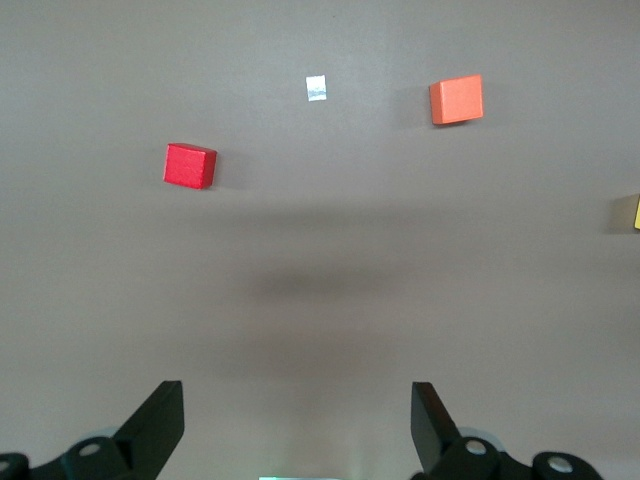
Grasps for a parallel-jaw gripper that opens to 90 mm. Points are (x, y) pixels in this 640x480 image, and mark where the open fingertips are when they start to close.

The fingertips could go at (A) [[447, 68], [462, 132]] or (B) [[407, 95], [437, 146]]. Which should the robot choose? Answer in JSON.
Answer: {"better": "A", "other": "slips"}

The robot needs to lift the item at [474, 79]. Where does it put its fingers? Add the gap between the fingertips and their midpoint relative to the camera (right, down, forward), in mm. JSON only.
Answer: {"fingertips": [[436, 75], [466, 126]], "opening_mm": 76, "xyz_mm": [164, -183, 493]}

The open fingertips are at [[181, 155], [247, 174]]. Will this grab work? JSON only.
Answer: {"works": false, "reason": "finger_hits_object"}

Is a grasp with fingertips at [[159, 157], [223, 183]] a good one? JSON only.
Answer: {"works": true}

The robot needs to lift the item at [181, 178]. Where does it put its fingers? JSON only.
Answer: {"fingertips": [[194, 195], [195, 134]]}

